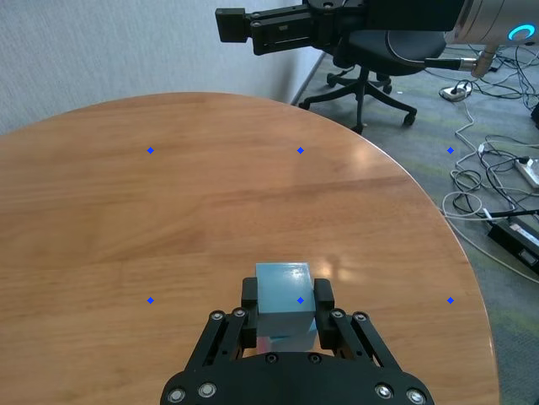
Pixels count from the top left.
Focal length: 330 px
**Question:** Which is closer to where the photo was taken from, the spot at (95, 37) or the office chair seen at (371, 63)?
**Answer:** spot at (95, 37)

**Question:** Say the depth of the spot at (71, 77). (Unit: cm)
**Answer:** 52.8

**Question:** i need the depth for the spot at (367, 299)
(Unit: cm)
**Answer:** 27.3

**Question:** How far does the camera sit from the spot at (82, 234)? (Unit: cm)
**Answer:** 32.1

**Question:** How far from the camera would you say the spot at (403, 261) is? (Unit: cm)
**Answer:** 29.9

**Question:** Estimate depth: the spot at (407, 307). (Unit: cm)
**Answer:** 26.8

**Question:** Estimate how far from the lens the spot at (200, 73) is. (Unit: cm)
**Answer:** 90.3

